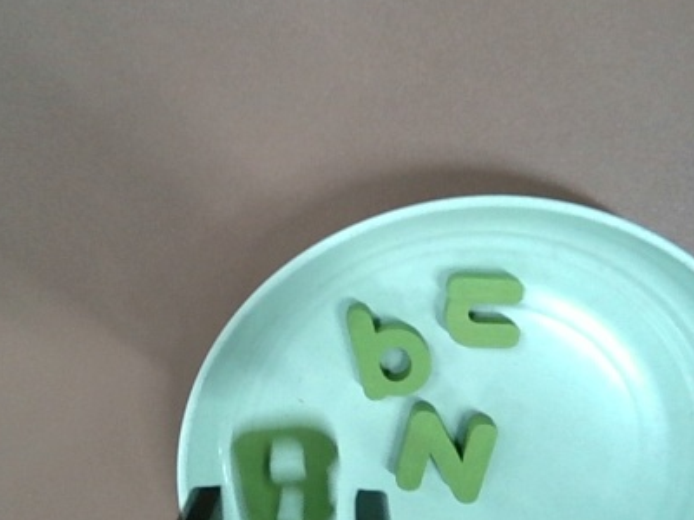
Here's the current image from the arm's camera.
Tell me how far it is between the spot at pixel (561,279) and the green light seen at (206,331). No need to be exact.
no green light in this image
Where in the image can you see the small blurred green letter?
(285,482)
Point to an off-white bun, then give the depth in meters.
no off-white bun visible
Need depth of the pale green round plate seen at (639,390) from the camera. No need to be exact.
0.22 metres
